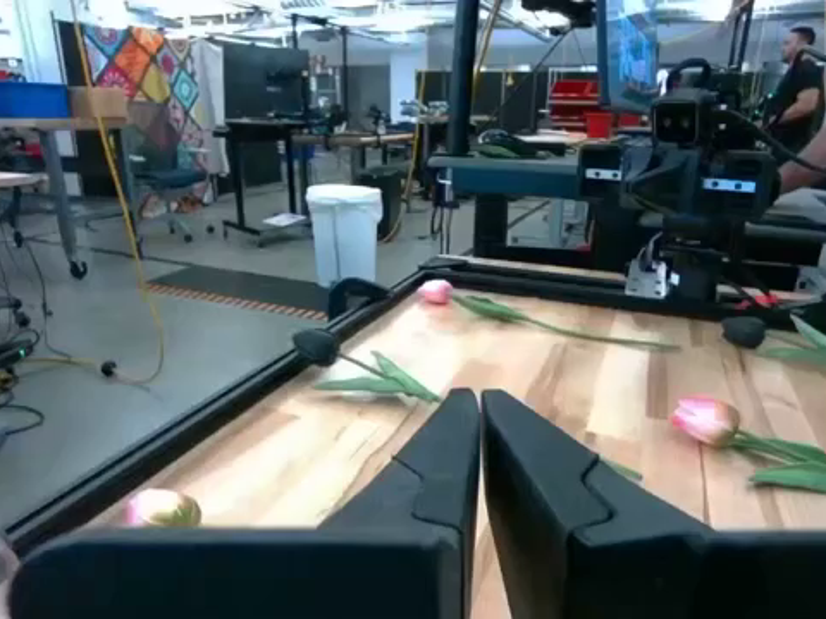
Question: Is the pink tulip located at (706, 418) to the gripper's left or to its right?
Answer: right

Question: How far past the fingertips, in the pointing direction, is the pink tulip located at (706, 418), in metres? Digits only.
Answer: 0.275

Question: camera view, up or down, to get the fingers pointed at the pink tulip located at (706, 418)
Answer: down

